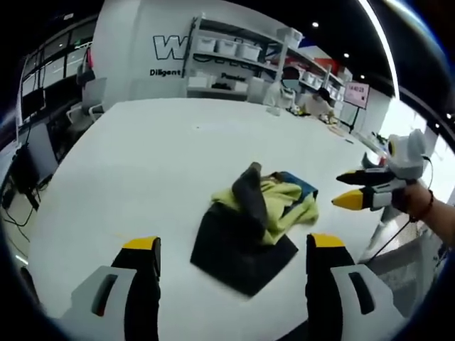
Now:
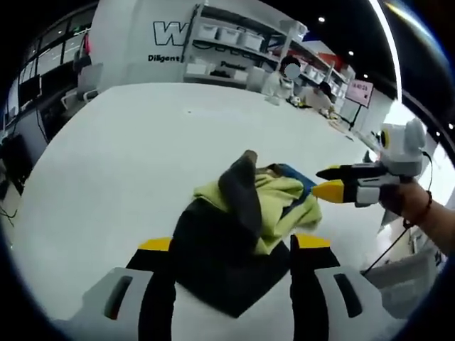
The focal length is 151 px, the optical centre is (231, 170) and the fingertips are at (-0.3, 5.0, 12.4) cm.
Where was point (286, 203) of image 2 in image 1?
[287, 204]
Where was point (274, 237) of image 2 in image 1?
[277, 230]
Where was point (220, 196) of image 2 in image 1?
[234, 200]
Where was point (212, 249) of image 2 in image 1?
[229, 240]
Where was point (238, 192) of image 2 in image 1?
[249, 196]
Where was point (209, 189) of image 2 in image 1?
[224, 194]
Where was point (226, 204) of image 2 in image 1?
[239, 206]
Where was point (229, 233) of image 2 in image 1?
[242, 227]
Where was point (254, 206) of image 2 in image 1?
[261, 206]
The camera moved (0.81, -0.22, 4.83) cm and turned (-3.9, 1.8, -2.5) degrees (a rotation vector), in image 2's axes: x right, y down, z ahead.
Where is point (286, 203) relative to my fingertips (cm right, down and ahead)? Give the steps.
In image 1: (287, 204)
Lens distortion: small
Corrected for the turn = (287, 204) rotated by (3.9, -1.8, 2.5) degrees = (280, 195)
Shift in y = 195 - 203 = -8 px, too small to triangulate
Depth ≈ 20.8 cm
Right of the camera ≈ 8.2 cm
Down from the camera ≈ 4.9 cm
Offset = (right, down, depth) - fingertips = (8.2, 4.9, 20.8) - (-0.3, 5.0, 12.4) = (8.5, -0.1, 8.4) cm
Would the fingertips close on that exact spot? no
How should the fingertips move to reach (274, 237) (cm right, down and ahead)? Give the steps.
In image 1: (277, 230)
Lens distortion: small
Corrected for the turn = (277, 230) rotated by (3.9, -1.8, 2.5) degrees = (268, 220)
Shift in y = 220 - 237 = -17 px
Pixels from centre = 220 - 170 = 50 px
Depth = (focal length · move down - pixels from centre · move ahead) / shift = (151 · (-0.22) - 50 · 4.83) / (-17) = (-33.22 - 241.5) / (-17) = -274.72 / (-17) = 16.2 cm
Right of the camera ≈ 5.1 cm
Down from the camera ≈ 8.0 cm
Offset = (right, down, depth) - fingertips = (5.1, 8.0, 16.2) - (-0.3, 5.0, 12.4) = (5.4, 3.0, 3.8) cm
Would the fingertips close on that exact spot? no
